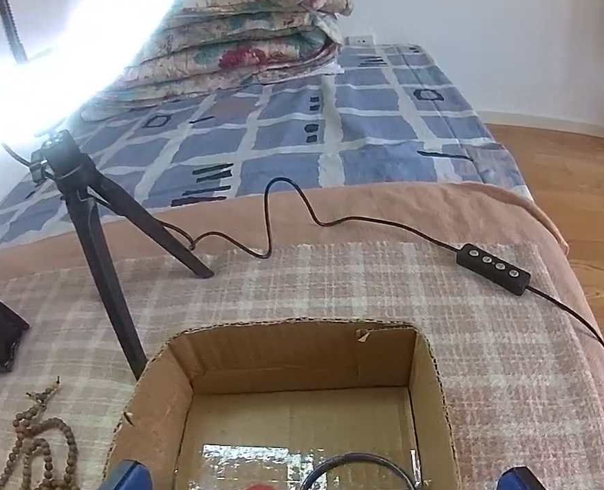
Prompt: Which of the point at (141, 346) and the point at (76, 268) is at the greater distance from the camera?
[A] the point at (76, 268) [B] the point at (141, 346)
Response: A

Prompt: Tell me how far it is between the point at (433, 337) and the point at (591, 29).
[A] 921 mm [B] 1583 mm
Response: B

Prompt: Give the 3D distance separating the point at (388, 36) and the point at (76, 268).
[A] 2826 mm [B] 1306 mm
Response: B

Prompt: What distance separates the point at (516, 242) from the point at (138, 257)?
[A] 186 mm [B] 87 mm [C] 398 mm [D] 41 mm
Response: C

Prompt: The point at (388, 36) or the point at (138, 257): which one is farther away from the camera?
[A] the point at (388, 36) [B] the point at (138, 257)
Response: A

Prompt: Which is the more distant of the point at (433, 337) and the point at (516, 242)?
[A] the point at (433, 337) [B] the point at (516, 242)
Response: B

